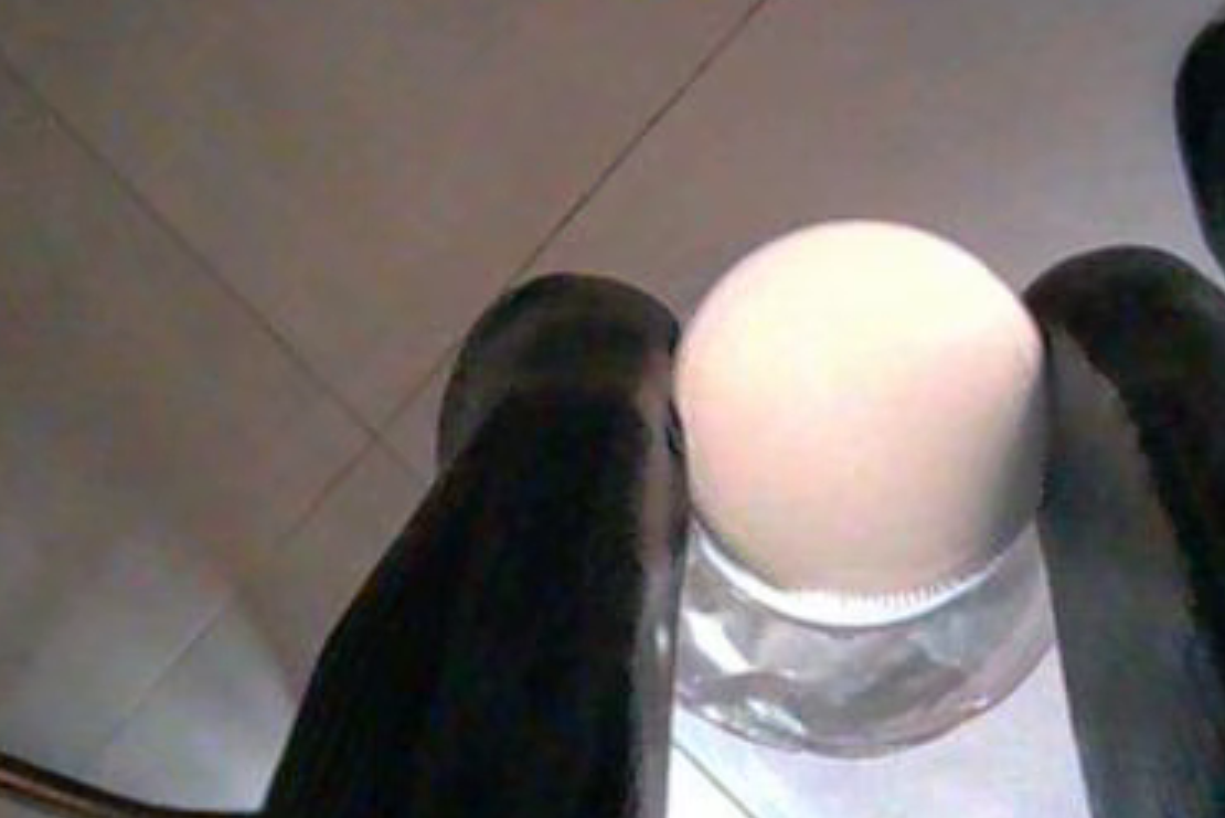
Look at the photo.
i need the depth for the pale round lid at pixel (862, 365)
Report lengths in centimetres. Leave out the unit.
8.9
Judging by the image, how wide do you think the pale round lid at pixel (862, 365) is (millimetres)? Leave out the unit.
25
